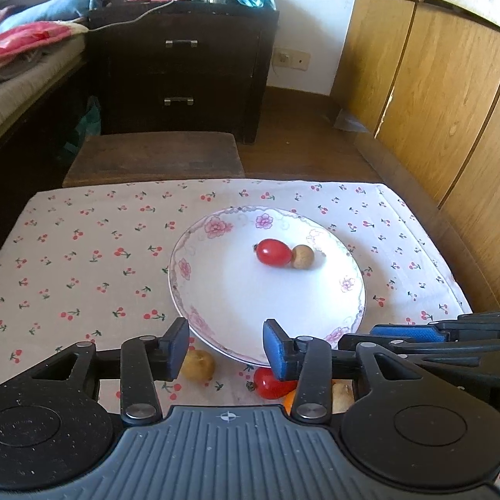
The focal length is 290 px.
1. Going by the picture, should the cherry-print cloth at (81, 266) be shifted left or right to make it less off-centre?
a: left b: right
b
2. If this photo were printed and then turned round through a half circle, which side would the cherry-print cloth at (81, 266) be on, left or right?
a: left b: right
b
